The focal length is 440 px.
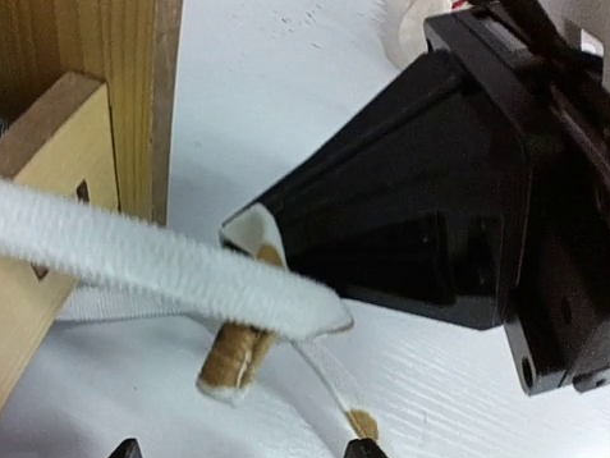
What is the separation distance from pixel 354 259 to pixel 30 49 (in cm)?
9.3

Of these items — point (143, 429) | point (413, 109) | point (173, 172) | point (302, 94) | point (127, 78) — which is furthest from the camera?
point (302, 94)

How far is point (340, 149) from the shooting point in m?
0.105

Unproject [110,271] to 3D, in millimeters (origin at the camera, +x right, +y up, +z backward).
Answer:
(-31, -7, -64)

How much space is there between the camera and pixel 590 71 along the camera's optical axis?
7.8 cm

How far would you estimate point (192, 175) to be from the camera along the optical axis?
0.194 meters

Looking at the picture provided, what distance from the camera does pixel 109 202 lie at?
9.7 cm

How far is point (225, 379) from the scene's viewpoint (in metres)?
0.096

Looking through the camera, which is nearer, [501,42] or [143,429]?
[501,42]

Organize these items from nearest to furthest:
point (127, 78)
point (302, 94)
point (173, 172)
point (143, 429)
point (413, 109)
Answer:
point (127, 78) → point (413, 109) → point (143, 429) → point (173, 172) → point (302, 94)

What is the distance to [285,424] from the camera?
0.148 metres

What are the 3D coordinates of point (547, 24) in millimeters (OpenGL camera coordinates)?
(52, 42, -75)

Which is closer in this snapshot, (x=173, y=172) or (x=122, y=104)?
(x=122, y=104)

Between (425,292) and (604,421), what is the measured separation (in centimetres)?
18.5

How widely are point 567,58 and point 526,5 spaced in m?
0.016

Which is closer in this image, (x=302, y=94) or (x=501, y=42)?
(x=501, y=42)

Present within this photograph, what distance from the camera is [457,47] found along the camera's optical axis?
0.092 meters

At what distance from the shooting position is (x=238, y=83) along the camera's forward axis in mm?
237

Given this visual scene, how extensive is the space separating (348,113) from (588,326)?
203 mm

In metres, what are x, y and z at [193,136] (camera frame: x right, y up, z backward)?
(-0.054, 0.046, -0.207)

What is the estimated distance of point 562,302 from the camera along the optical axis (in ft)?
0.259

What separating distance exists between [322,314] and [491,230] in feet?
0.134

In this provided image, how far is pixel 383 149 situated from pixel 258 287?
42mm
